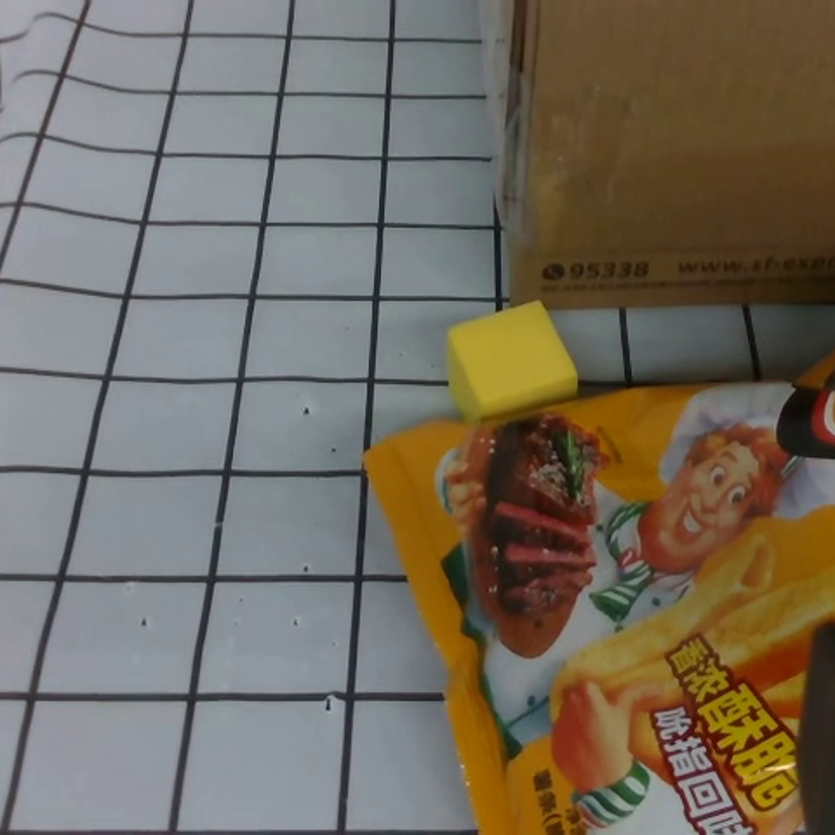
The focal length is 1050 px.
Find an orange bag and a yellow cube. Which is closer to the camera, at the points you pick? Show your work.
Orange bag: pixel (691, 524), depth ≈ 29.3 cm
Yellow cube: pixel (510, 359), depth ≈ 36.1 cm
Comparison: 29.3 < 36.1
Closer: orange bag
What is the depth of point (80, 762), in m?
0.32
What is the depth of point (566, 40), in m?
0.30
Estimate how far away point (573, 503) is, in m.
0.31
